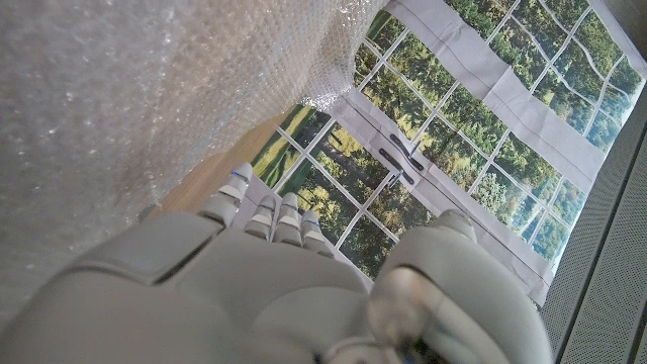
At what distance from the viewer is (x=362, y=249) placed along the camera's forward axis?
22.43 inches

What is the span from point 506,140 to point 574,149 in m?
0.216

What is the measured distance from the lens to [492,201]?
0.601 metres

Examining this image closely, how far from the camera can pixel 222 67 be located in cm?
20.2

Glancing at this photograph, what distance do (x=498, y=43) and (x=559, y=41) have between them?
0.224m

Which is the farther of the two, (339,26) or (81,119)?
(339,26)

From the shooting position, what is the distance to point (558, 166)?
0.638 metres

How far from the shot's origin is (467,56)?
64.9cm

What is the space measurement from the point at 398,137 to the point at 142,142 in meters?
0.546

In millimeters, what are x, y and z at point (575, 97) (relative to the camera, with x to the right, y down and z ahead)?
(768, -263, 698)

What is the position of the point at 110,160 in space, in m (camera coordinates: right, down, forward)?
(-0.148, -0.018, 0.154)

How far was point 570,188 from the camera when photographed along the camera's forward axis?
62.9cm

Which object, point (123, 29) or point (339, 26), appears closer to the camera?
point (123, 29)

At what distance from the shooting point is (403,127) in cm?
60.2

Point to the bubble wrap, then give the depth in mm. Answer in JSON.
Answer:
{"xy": [132, 112], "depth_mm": 146}

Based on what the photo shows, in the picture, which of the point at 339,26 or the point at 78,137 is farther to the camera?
the point at 339,26

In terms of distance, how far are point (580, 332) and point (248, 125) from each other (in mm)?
1598

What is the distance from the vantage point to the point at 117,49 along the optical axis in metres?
0.114
